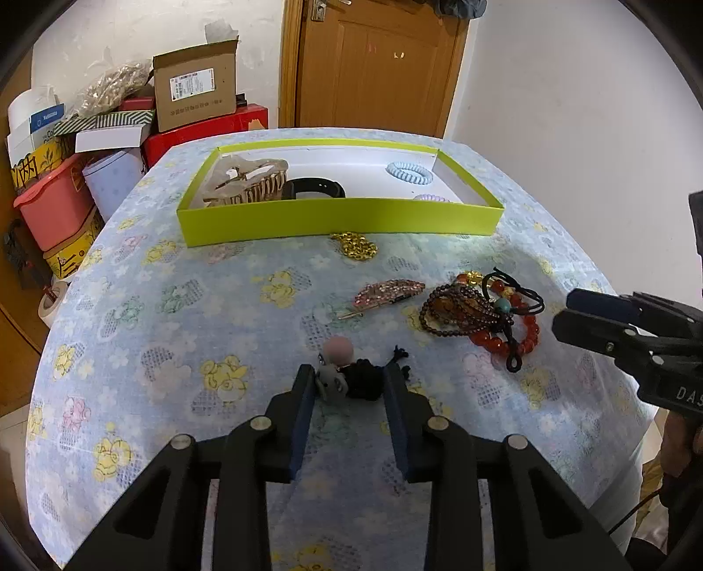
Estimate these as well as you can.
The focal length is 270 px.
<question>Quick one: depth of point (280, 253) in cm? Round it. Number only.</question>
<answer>18</answer>
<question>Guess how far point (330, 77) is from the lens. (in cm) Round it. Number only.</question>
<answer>75</answer>
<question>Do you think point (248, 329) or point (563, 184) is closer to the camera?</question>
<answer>point (248, 329)</answer>
